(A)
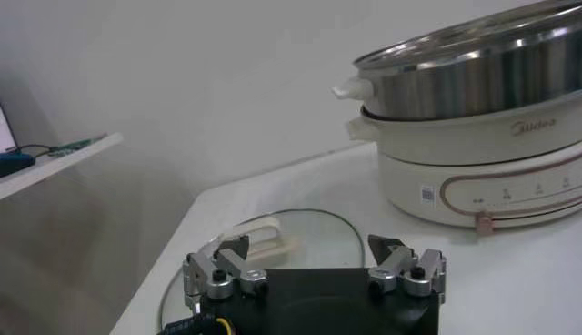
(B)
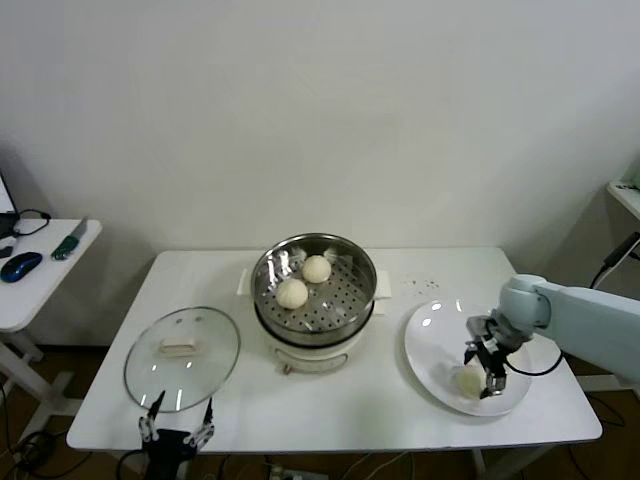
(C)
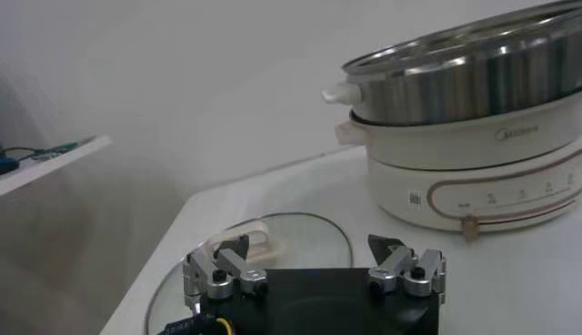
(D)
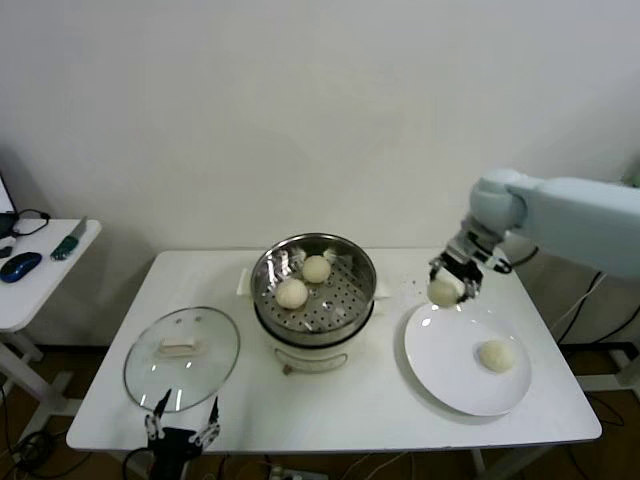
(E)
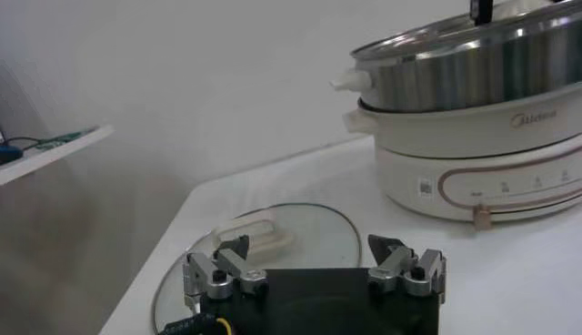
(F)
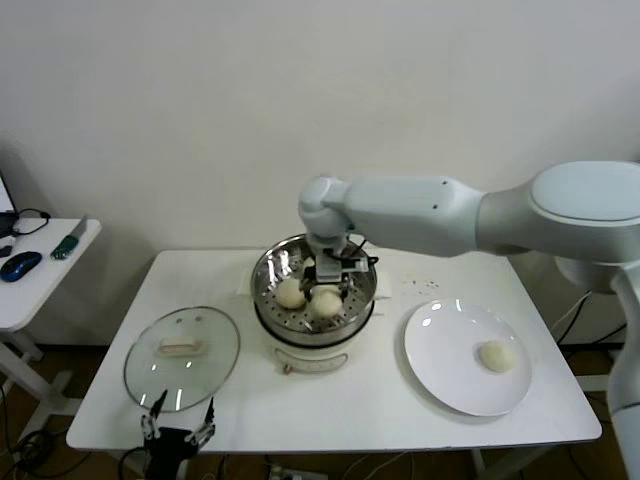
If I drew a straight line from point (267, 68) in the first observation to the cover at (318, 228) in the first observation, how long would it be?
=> 405 mm
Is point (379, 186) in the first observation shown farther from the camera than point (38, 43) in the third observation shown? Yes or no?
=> no
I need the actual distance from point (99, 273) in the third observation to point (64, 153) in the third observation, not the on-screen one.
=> 507 mm
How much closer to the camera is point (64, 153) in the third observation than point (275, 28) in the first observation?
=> 139 mm
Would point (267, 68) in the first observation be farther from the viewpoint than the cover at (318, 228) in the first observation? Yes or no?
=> yes
